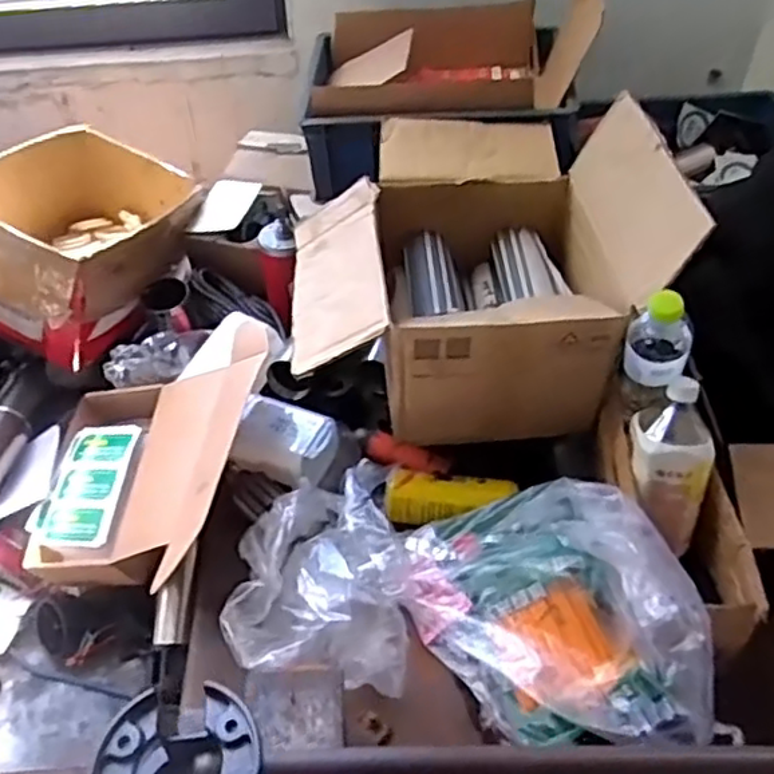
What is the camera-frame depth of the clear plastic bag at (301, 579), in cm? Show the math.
Edge pixels: (361, 460), (361, 687)
True size parallel to the image plane ≈ 25.5 cm
Apparent size = 687 - 460 = 227 px
Focal length ≈ 770 px
Depth = focal length * true size / apparent size = 770 * 25.5 / 227 = 86.5 cm
